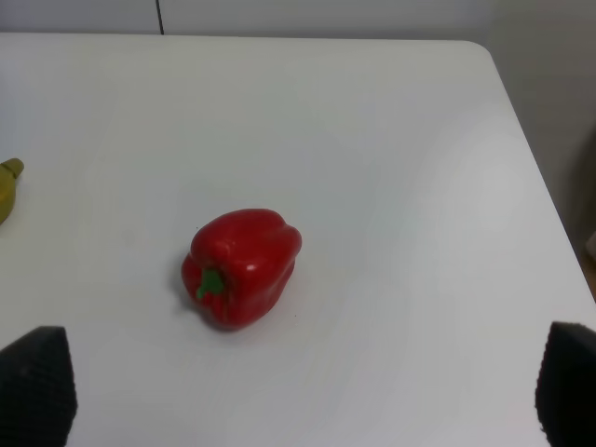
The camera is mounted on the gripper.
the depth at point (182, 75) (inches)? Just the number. 25.0
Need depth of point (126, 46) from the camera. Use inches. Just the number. 26.5
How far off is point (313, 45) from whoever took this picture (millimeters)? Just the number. 678
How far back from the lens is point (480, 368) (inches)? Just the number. 15.7
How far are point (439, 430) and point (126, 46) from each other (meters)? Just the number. 0.548
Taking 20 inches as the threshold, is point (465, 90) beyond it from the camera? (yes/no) Yes
